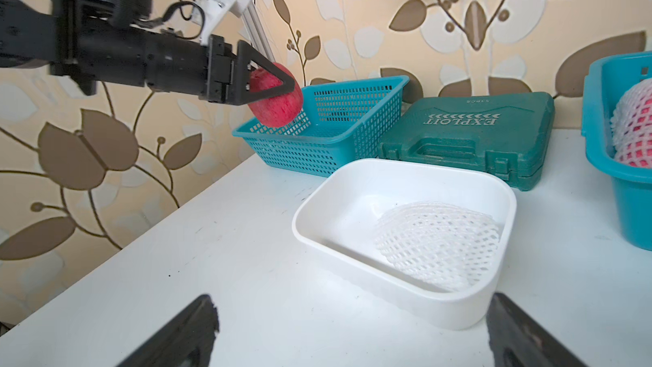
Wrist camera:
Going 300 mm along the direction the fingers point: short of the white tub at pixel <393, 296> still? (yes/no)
no
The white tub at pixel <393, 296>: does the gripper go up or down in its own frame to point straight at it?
Go down.
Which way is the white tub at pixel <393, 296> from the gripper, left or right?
Going by the photo, right.
